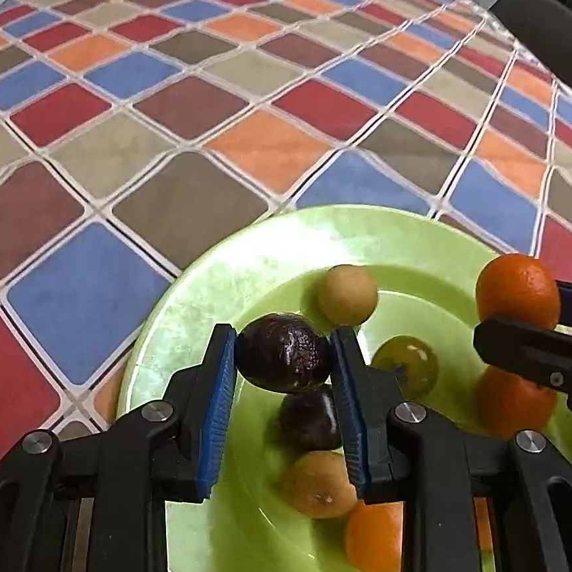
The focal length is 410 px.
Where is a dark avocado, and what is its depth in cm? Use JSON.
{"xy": [281, 355], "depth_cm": 10.7}
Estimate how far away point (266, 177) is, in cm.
24.7
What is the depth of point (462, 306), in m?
0.193
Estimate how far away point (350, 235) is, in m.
0.203
